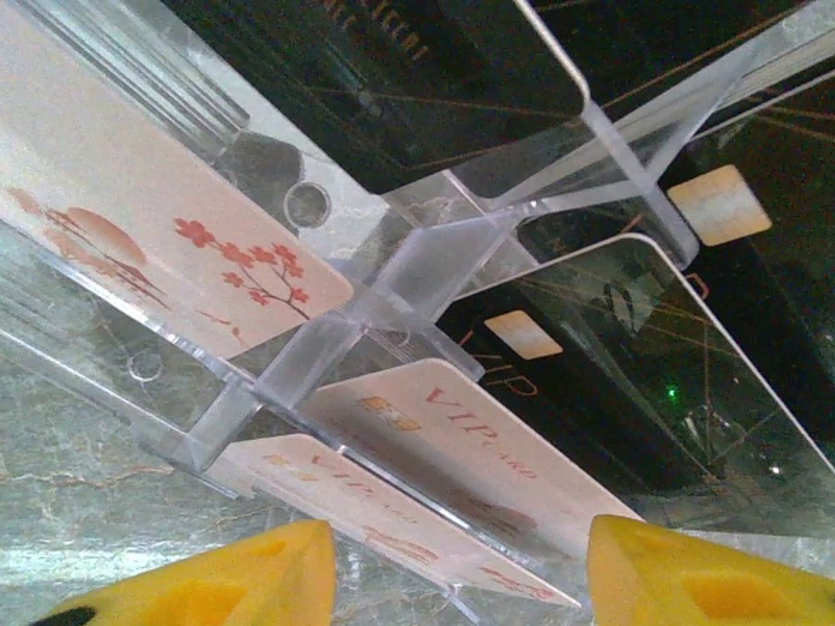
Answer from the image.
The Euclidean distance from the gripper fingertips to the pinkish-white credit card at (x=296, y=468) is 4.7 centimetres.
